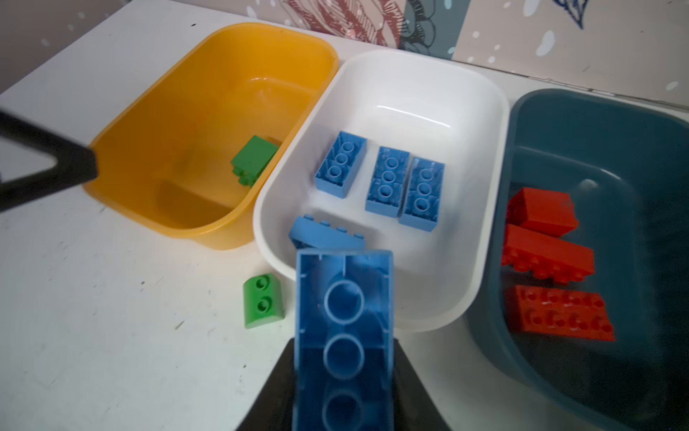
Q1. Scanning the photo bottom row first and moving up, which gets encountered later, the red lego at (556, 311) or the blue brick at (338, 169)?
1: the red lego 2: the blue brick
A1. 2

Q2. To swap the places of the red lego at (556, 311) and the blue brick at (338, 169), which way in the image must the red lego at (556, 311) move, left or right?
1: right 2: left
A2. 2

